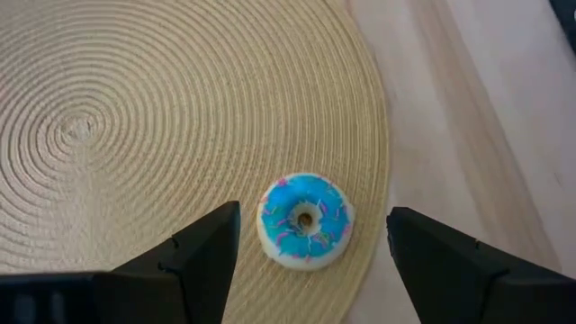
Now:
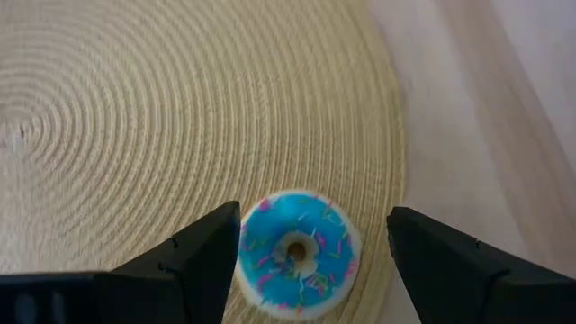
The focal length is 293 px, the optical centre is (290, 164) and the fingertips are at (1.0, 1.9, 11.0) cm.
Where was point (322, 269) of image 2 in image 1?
[324, 229]
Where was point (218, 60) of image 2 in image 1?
[243, 72]
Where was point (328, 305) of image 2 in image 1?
[329, 257]
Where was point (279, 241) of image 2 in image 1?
[292, 209]
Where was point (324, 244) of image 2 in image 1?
[326, 210]
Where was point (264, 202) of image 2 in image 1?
[281, 181]
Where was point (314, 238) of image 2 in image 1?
[319, 206]
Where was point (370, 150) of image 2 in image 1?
[362, 144]
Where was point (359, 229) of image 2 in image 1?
[353, 204]
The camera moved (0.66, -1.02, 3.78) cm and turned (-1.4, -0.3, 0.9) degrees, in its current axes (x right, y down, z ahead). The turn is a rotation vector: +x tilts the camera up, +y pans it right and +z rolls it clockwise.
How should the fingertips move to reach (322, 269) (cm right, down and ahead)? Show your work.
In image 1: (324, 229)
Lens distortion: small
Corrected for the turn = (324, 229) rotated by (1.4, 0.3, -0.9) degrees = (326, 221)
Shift in y = 221 - 269 = -48 px
Pixels from centre = 221 - 164 = 57 px
Depth = (focal length × move down - pixels from centre × move ahead) / shift = (293 × (-1.02) - 57 × 3.78) / (-48) = (-298.86 - 215.46) / (-48) = -514.32 / (-48) = 10.7 cm
Right of the camera = (x - centre x) × depth / focal length = (322 - 290) × 10.7 / 293 = 1.2 cm
Down from the camera = (y - centre y) × depth / focal length = (269 - 164) × 10.7 / 293 = 3.8 cm
From the fingertips = (right, down, depth) - fingertips = (1.2, 3.8, 10.7) - (1.0, 1.9, 11.0) = (0.2, 1.9, -0.3) cm
Between the fingers? maybe
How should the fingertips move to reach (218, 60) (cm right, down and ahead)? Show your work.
In image 1: (243, 72)
Lens distortion: small
Corrected for the turn = (243, 72) rotated by (1.4, 0.3, -0.9) degrees = (243, 65)
Shift in x = 243 - 218 = 25 px
Pixels from centre = 243 - 290 = -47 px
Depth = (focal length × move right - pixels from centre × move ahead) / shift = (293 × 0.66 - (-47) × 3.78) / 25 = (193.38 - (-177.66)) / 25 = 371.04 / 25 = 14.8 cm
Right of the camera = (x - centre x) × depth / focal length = (218 - 290) × 14.8 / 293 = -3.6 cm
Down from the camera = (y - centre y) × depth / focal length = (60 - 164) × 14.8 / 293 = -5.3 cm
From the fingertips = (right, down, depth) - fingertips = (-3.6, -5.3, 14.8) - (1.0, 1.9, 11.0) = (-4.6, -7.2, 3.8) cm
Between the fingers? no
